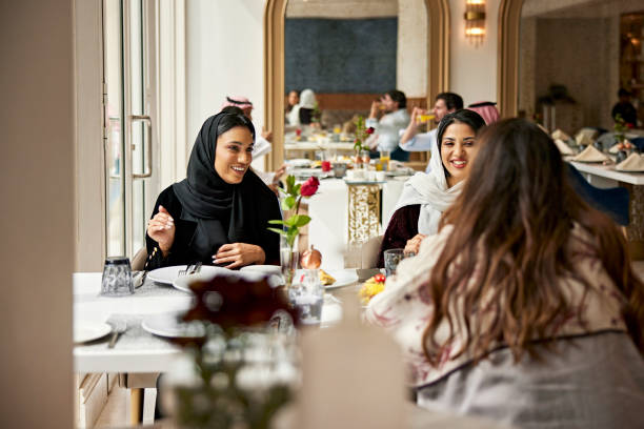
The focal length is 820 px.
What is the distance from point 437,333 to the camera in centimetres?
149

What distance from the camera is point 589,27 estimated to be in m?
7.98

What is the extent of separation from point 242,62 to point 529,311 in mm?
6474

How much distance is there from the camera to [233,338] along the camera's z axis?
94 centimetres

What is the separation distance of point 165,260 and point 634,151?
5.04m

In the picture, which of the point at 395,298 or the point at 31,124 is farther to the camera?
the point at 395,298

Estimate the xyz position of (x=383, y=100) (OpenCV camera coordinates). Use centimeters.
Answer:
(60, -110, 789)

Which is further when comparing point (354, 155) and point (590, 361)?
point (354, 155)

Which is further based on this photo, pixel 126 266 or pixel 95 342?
pixel 126 266

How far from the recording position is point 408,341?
152 centimetres

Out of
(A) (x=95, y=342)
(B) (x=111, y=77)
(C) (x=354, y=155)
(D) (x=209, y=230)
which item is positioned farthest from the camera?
(C) (x=354, y=155)

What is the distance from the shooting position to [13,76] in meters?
1.03

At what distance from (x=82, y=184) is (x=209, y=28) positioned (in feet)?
15.0

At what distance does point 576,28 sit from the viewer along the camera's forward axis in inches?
315

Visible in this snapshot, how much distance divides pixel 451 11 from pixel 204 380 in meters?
7.39

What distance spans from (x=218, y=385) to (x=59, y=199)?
1.14 ft

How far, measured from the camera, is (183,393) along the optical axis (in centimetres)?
85

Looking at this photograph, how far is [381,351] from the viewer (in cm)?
79

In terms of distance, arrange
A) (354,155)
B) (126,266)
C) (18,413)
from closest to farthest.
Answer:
(18,413), (126,266), (354,155)

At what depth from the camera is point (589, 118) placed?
802 centimetres

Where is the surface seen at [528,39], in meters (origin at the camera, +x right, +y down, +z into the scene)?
(2.02, -1.71, 7.96)

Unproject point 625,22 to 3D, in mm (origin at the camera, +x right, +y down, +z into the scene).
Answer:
(2935, -1856, 7891)

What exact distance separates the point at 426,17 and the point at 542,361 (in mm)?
6828
